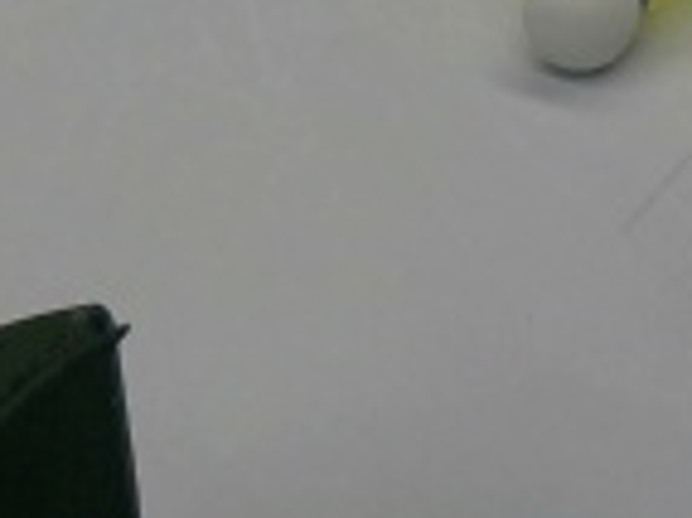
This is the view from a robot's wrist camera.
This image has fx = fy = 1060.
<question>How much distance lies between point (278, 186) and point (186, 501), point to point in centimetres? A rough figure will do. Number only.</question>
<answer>8</answer>
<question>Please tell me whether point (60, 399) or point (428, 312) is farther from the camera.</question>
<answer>point (428, 312)</answer>
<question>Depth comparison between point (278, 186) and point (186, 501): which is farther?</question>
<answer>point (278, 186)</answer>
